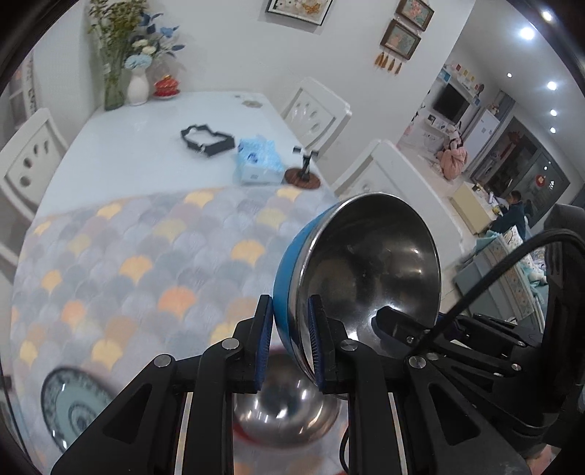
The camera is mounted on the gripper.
Of the fan-patterned mat at (146, 263) and the white table at (146, 139), the more distant from the viewpoint is the white table.
The camera sees the wooden disc at (304, 175) at a depth of 517 mm.
The estimated depth of the tissue pack at (258, 164) from the camera is 457 mm.
From the viewpoint of this photo, point (372, 122) is 1248 mm away.
